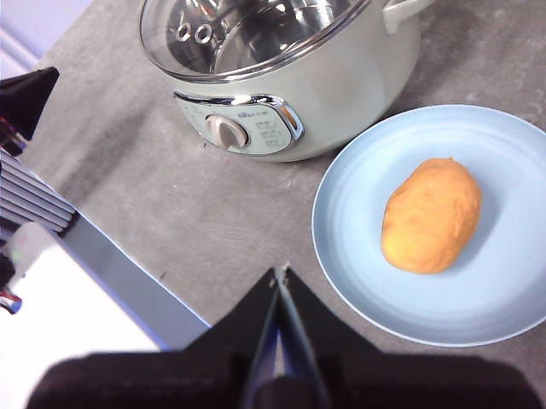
real length of the potato: 88 mm
the plate/the lid at (200,40) closer to camera: The plate
the potato width: 60 mm
